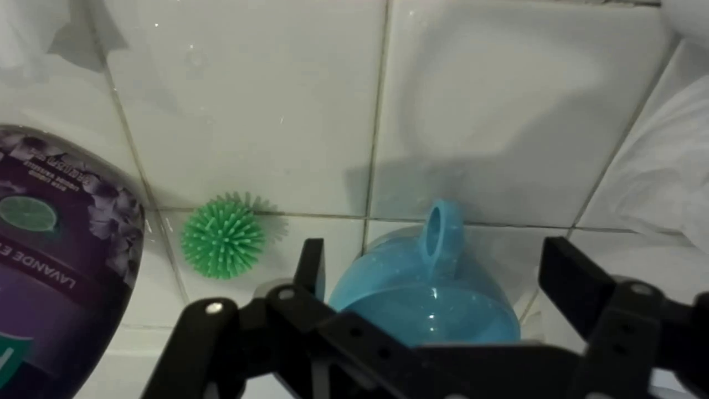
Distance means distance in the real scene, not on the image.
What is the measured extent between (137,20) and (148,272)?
148 millimetres

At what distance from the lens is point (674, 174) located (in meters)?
0.181

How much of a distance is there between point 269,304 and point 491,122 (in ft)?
0.399

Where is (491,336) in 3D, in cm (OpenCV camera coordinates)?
(7.3, 7.3, 22.1)

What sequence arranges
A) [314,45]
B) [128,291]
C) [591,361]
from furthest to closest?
[128,291], [314,45], [591,361]

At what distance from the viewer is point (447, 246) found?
169mm

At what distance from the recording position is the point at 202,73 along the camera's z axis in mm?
163

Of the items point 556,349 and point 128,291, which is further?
point 128,291

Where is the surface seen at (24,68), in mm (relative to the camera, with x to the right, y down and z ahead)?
(-112, -45, 136)

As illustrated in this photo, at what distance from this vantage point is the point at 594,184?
0.198 m

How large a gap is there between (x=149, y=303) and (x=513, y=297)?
23.1 cm

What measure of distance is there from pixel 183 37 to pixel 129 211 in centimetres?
8.5

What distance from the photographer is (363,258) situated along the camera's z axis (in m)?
0.208

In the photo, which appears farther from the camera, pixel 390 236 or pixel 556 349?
pixel 390 236

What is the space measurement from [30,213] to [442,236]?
0.532 ft

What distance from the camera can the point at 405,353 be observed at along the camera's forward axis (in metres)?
0.085

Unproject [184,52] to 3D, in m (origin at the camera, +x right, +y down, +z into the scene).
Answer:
(-0.067, -0.058, 0.158)

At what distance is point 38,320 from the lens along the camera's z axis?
0.142 metres

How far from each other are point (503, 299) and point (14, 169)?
0.709 ft

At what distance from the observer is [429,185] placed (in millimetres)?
198

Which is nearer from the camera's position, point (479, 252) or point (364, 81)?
point (364, 81)

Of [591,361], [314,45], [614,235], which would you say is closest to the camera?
[591,361]

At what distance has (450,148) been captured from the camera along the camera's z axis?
18.5cm
